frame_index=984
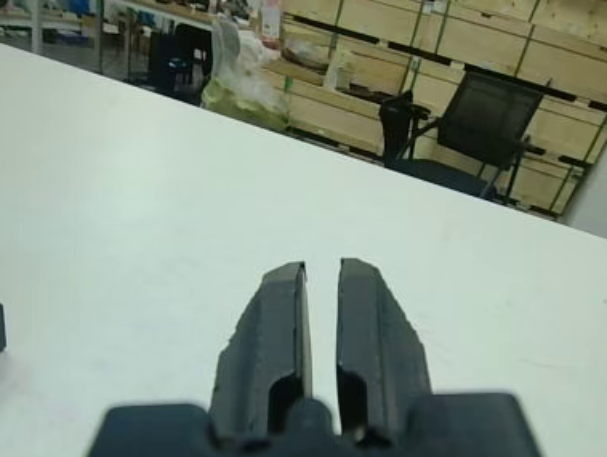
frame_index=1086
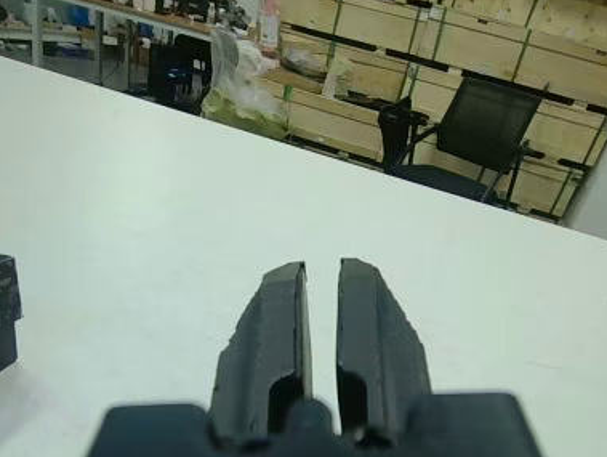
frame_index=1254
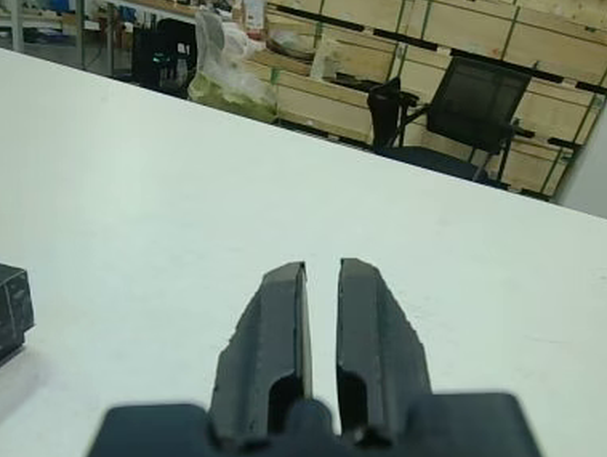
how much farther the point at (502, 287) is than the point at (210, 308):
0.10 m
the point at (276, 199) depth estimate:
0.42 m
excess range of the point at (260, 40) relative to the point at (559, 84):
0.70 m
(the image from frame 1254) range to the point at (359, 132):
2.78 m
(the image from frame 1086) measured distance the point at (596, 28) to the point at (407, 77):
0.99 m
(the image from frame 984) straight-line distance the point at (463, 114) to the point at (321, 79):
0.94 m
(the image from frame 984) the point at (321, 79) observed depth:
2.97 m
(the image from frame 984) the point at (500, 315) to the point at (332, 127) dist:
2.59 m
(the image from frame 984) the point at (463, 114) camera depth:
2.42 m
